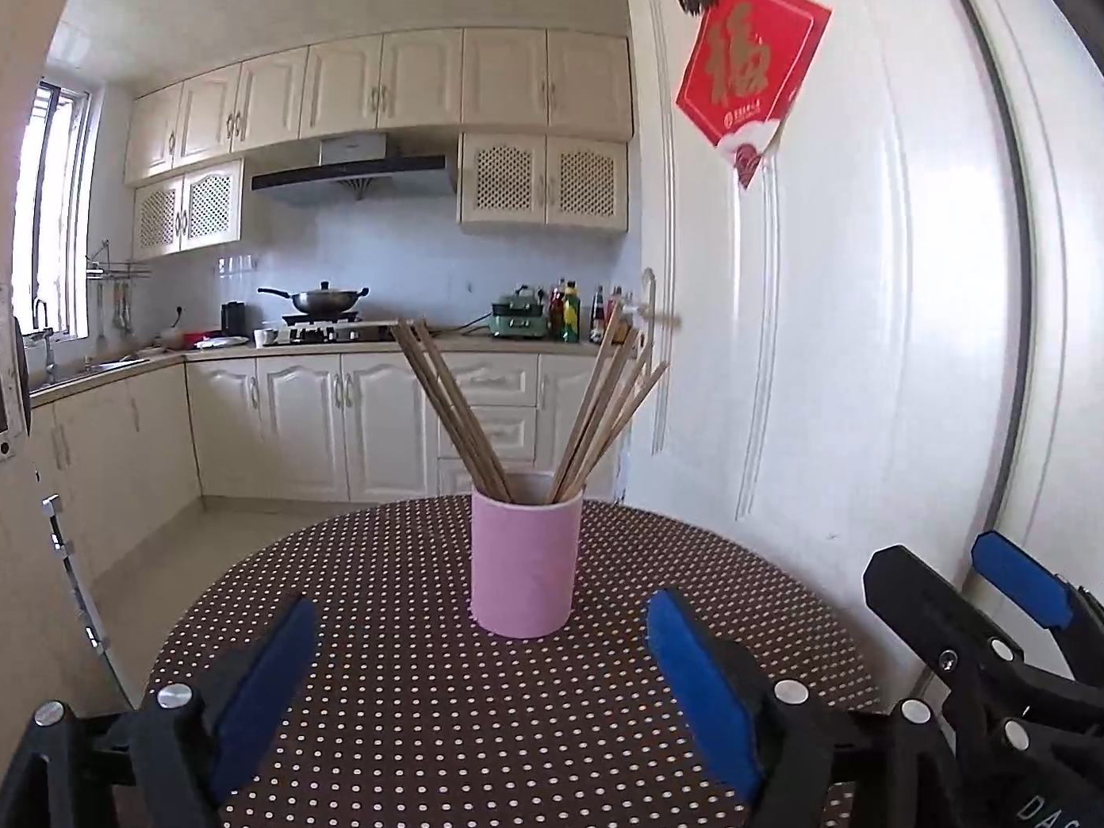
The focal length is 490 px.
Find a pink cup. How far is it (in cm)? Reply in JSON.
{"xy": [521, 545], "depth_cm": 32.6}
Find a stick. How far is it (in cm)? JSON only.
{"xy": [619, 427], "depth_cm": 33.9}
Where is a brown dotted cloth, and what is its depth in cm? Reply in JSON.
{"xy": [460, 795], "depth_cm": 22.0}
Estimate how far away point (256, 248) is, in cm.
219.3
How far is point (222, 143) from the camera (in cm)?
170.7
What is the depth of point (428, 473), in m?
2.077
